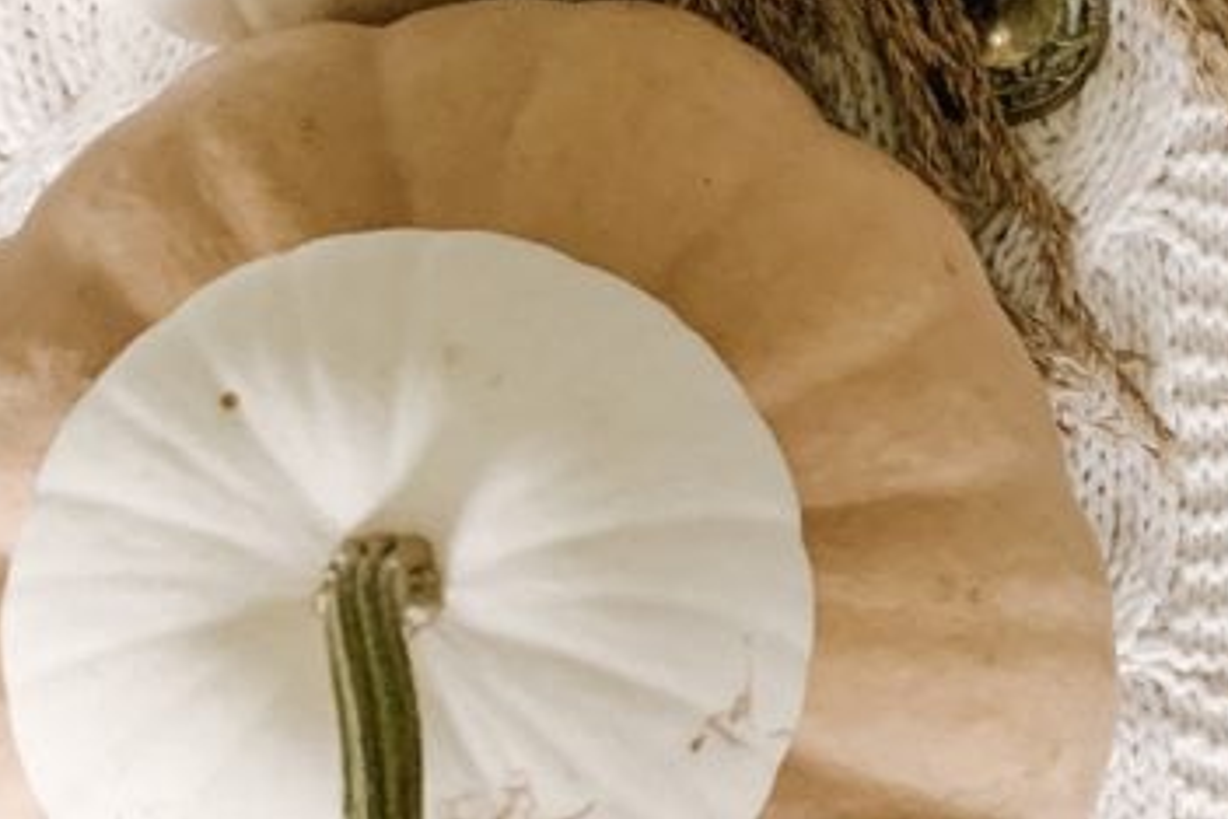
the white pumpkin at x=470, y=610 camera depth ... 93.3 cm
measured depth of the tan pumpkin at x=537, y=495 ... 94.1 cm
